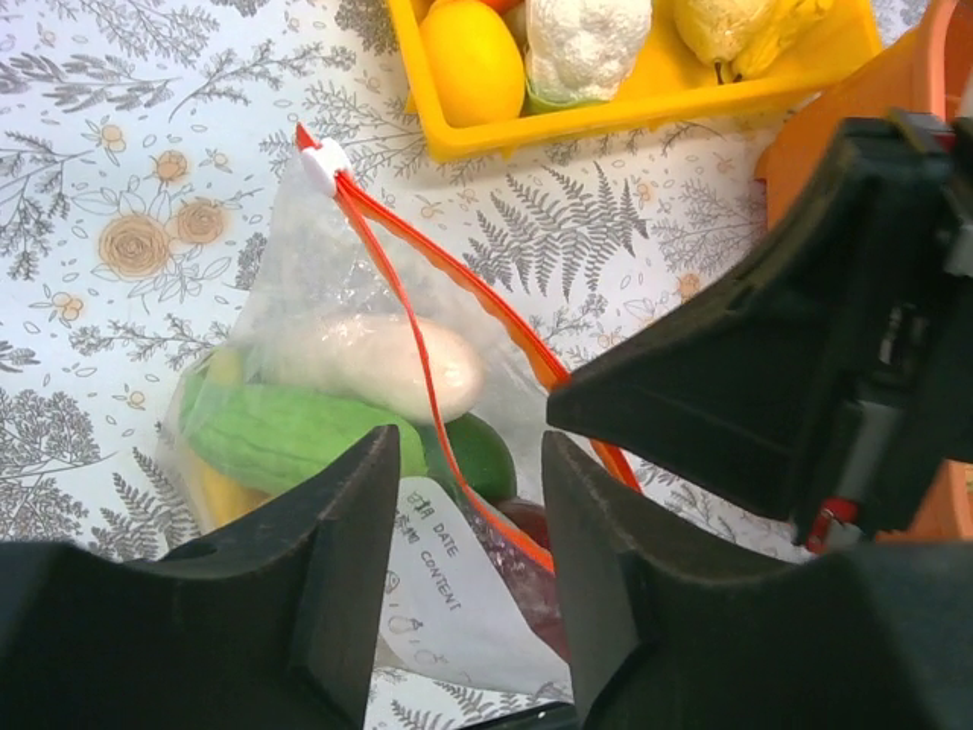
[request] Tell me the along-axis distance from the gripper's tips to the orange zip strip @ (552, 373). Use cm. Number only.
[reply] 4.7
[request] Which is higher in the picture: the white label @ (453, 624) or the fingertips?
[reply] The fingertips
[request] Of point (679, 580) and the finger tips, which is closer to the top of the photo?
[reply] The finger tips
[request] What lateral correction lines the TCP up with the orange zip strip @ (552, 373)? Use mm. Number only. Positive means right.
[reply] +27
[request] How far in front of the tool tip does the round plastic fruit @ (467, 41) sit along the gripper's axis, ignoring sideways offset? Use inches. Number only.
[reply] 12.0
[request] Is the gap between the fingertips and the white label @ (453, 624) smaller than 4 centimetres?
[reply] No
